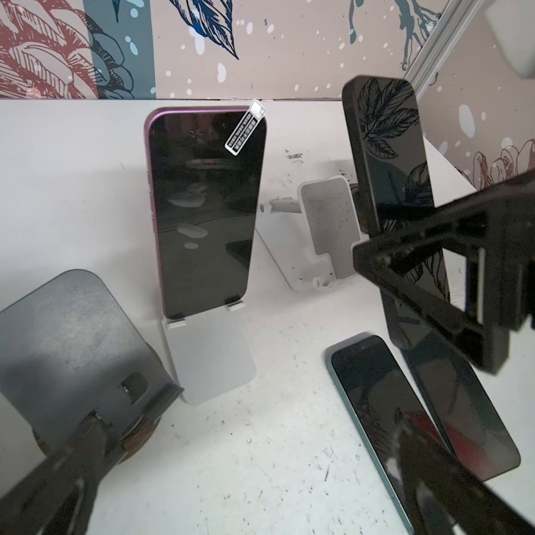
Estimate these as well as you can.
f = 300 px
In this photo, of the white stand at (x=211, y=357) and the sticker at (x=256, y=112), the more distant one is the white stand.
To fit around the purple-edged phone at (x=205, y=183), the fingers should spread 70 mm.
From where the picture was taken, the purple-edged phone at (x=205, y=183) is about 183 mm away.
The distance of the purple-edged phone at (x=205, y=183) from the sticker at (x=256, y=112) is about 47 mm.
